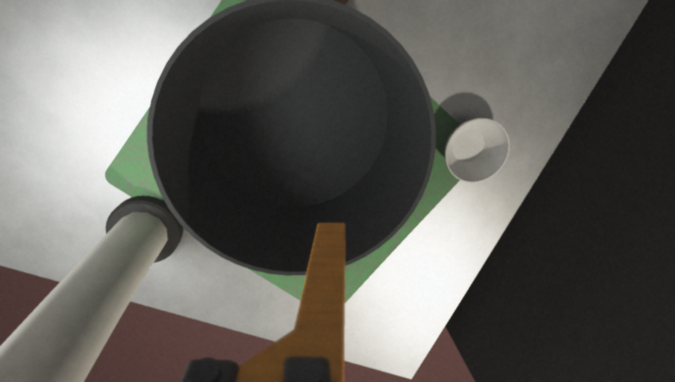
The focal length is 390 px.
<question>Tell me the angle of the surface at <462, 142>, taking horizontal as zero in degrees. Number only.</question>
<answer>0</answer>
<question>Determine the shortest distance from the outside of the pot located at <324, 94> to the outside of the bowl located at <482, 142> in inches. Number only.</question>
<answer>2.7</answer>
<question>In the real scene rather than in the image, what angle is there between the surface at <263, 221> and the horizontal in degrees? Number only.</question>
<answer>88</answer>
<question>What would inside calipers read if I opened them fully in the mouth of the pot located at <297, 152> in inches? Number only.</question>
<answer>9.4</answer>
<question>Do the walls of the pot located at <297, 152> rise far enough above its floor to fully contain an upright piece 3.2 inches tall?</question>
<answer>Yes.</answer>
